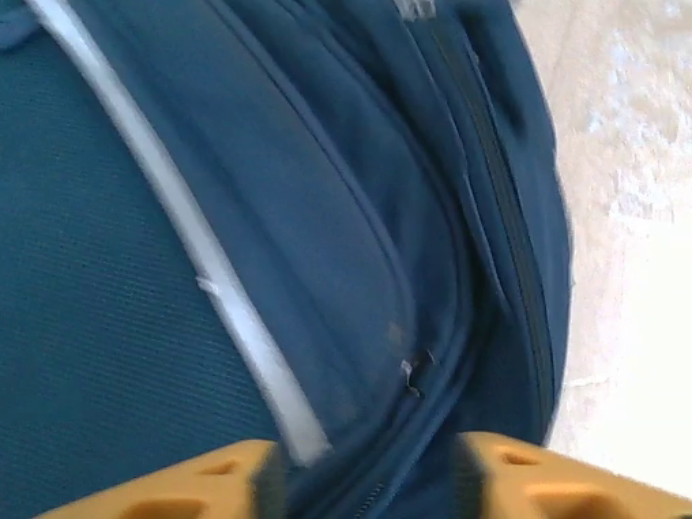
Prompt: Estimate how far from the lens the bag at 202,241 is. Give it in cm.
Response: around 17cm

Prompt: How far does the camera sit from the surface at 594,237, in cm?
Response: around 22cm

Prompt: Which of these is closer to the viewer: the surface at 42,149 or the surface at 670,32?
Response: the surface at 42,149

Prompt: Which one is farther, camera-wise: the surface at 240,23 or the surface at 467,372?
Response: the surface at 240,23

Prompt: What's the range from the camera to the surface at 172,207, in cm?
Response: around 18cm

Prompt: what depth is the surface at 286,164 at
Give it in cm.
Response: around 18cm

